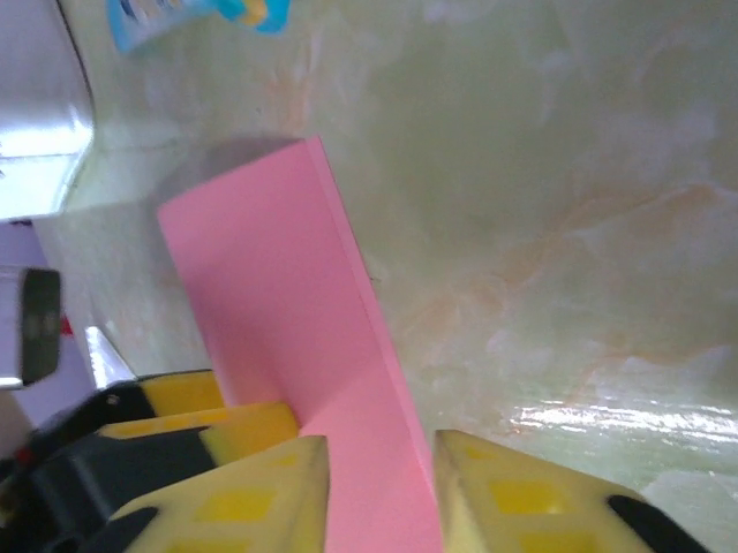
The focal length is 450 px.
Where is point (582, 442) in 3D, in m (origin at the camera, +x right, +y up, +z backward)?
(0.056, -0.044, -0.118)

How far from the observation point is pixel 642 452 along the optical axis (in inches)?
4.24

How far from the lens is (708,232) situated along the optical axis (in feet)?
0.284

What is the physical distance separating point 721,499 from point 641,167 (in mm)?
75

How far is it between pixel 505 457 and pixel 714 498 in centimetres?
6.1

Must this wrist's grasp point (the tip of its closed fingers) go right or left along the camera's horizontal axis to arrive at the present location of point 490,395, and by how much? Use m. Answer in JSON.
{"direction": "right", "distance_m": 0.034}

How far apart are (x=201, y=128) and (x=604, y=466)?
0.208m

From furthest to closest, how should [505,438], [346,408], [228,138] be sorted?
[228,138]
[346,408]
[505,438]

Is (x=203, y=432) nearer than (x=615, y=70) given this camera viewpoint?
No

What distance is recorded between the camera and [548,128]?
0.336 ft

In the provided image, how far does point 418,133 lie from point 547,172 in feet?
0.129

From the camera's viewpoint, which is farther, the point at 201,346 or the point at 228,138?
the point at 201,346

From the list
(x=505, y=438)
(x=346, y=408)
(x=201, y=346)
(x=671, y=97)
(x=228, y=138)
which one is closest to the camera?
(x=671, y=97)

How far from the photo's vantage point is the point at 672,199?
0.089 meters

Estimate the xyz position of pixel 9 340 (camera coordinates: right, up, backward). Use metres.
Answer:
(-0.123, -0.021, -0.151)

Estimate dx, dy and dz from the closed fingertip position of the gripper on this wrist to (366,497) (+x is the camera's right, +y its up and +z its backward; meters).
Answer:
(-0.004, -0.049, -0.081)

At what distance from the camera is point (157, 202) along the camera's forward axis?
271mm

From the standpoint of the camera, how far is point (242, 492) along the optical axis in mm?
71

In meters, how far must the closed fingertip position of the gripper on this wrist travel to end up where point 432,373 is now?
0.060

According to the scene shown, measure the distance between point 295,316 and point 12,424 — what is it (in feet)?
0.372

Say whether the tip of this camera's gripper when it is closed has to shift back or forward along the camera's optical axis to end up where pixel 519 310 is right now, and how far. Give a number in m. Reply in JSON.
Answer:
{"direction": "forward", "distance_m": 0.028}

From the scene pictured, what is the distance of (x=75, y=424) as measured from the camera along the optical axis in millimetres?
176

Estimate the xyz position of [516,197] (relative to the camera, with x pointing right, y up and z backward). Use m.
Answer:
(0.036, 0.020, -0.112)

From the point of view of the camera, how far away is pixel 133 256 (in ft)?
1.095

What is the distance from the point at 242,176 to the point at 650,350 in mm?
156

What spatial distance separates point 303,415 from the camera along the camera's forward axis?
0.176 meters

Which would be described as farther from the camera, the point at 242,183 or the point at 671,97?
the point at 242,183
